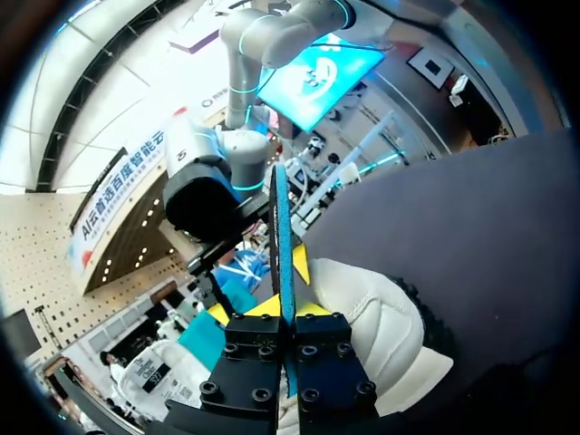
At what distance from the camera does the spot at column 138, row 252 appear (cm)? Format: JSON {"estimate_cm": 585}
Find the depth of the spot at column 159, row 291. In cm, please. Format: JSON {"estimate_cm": 559}
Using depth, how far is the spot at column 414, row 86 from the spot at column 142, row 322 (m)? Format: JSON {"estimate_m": 7.87}
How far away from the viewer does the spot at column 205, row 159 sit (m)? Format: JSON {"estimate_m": 0.23}
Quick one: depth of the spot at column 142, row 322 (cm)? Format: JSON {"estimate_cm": 420}
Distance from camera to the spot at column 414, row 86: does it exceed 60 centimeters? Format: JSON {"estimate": true}
